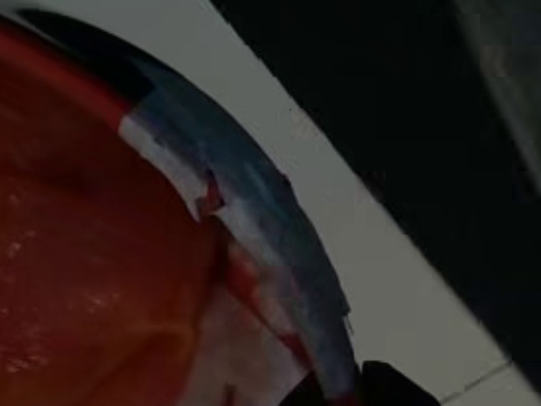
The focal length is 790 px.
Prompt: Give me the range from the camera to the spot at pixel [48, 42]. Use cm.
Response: 7.4 centimetres.

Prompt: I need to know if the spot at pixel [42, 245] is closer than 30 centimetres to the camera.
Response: Yes.

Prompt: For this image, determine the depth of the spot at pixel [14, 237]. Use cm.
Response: 14.4 centimetres.

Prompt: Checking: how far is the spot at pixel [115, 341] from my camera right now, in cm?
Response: 14.7 centimetres.

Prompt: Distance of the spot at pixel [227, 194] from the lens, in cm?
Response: 7.7 centimetres.

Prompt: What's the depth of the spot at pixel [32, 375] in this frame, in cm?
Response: 15.2 centimetres.

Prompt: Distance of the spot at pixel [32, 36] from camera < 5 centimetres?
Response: No.

